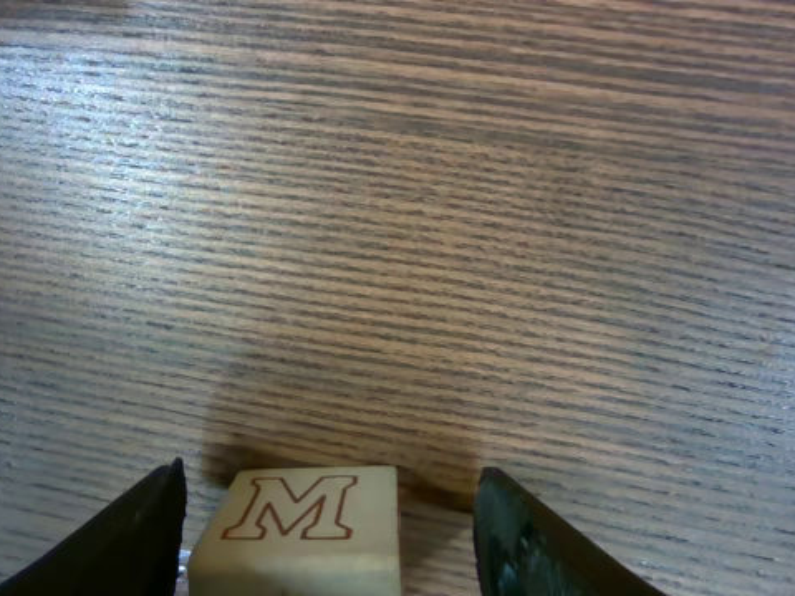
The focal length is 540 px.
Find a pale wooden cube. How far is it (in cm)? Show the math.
Location: (298, 537)
Opposite edges: (206, 531), (398, 531)
Size in the image = 398 − 206 = 192 px
True size ≈ 3.0 cm
Distance = focal length × true size ÷ size in the image = 540 × 3.0 ÷ 192 = 8.4 cm
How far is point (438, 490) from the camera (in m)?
0.102
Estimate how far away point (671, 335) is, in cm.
9.4
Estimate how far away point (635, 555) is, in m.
0.100
